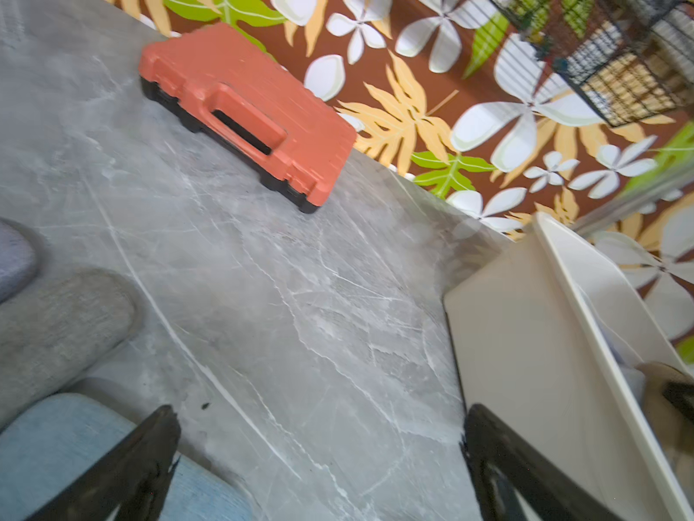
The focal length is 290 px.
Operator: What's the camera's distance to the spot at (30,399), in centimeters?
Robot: 15.5 centimeters
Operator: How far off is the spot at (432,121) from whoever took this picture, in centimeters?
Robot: 58.5 centimeters
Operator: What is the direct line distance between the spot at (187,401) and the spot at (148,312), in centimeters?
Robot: 7.8 centimeters
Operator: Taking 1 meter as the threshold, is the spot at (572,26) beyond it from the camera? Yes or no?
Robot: No
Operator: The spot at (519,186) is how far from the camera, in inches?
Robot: 28.0 inches
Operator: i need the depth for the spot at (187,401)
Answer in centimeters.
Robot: 22.5 centimeters
